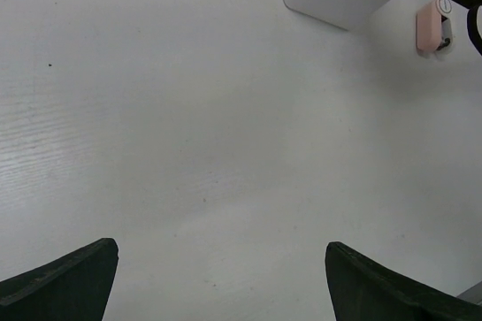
### Give the distance from the end effector fingertips to the container seen at (338, 4). A rough figure will do.
0.32 metres.

### What's the along-axis gap between the gripper tips and the pink stapler seen at (430, 30)? A rough figure will do.
0.34 metres.

### How far apart sideways are the gripper tips and the pink stapler seen at (430, 30), and in what direction? A rough figure will do.
Right 0.24 metres.

